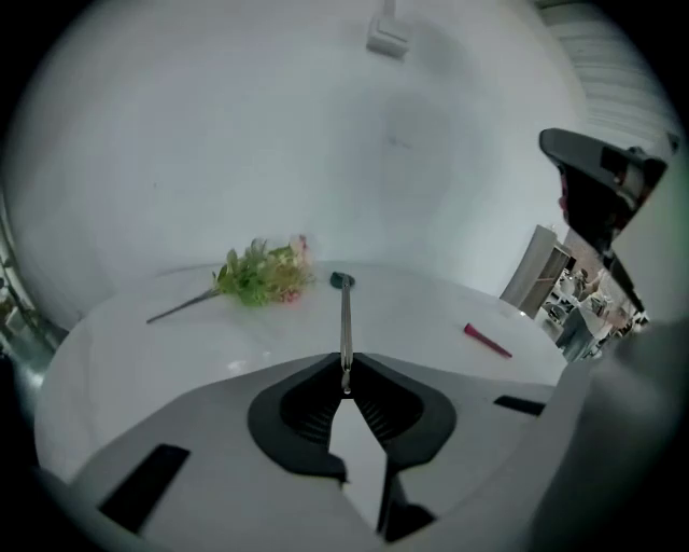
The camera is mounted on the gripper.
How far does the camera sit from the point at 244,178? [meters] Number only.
0.277
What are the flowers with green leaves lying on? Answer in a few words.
a white table
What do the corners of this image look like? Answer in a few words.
dark, blacked out
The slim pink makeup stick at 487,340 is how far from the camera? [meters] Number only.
0.243
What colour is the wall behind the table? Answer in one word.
white
